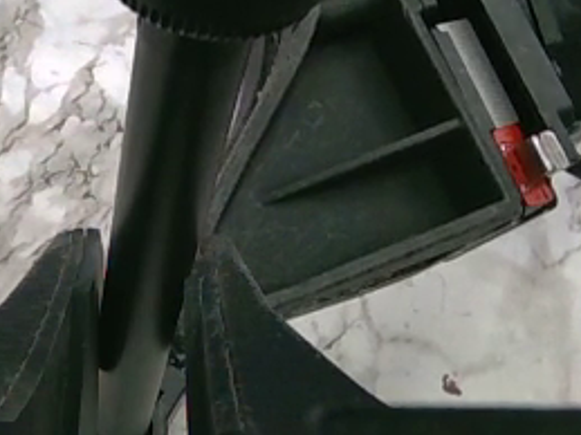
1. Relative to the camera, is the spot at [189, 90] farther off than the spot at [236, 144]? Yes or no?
No.
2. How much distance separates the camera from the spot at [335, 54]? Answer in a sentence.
The estimated depth of the spot at [335, 54] from the camera is 20.8 cm.
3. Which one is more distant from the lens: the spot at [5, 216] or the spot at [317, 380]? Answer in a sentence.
When the spot at [5, 216] and the spot at [317, 380] are compared by camera distance, the farther is the spot at [5, 216].
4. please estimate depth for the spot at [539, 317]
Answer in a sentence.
The camera is separated from the spot at [539, 317] by 41.4 cm.
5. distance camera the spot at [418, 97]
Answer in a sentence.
The distance between the lens and the spot at [418, 97] is 20.6 cm.
